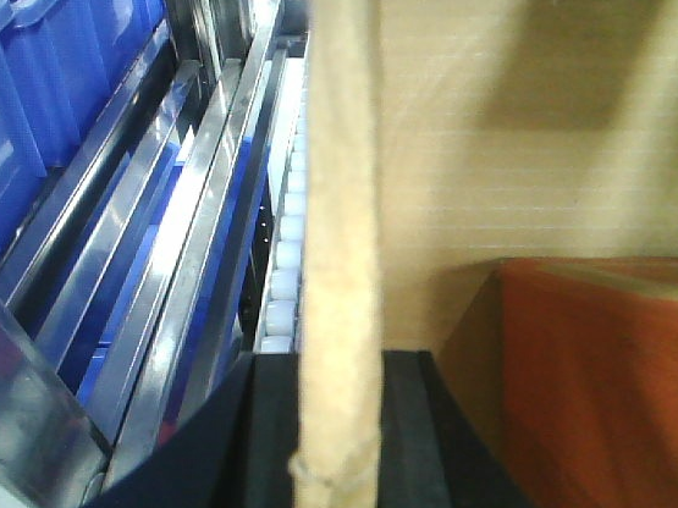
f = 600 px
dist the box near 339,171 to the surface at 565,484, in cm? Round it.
23 cm
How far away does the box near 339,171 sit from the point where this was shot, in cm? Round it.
8 cm
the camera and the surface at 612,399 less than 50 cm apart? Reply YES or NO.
YES
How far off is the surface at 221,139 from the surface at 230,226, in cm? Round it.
12 cm
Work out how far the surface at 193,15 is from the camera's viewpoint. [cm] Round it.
75 cm
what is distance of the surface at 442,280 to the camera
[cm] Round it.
27 cm
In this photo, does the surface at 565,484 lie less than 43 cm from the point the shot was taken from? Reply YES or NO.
YES
